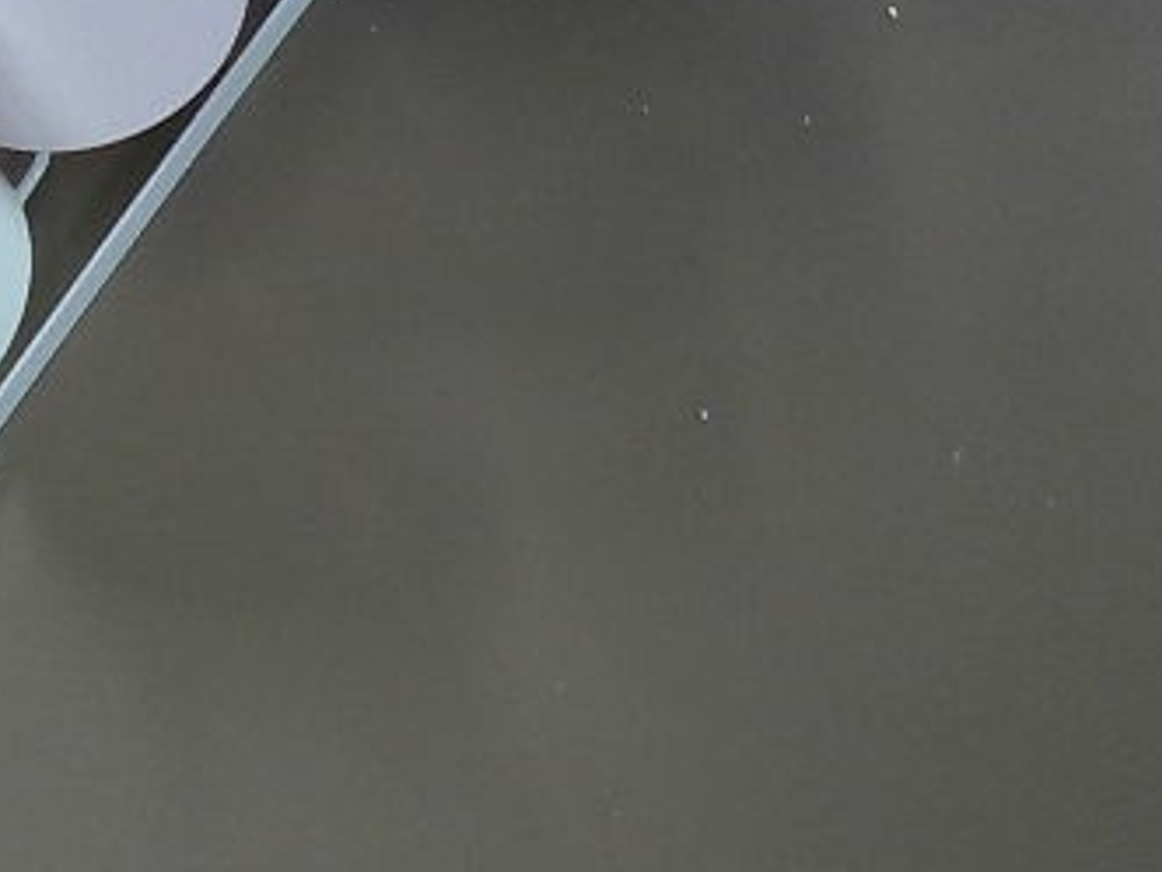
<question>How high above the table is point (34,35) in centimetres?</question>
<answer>11.7 cm</answer>
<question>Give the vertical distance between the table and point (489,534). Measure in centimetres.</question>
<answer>0.0 cm</answer>
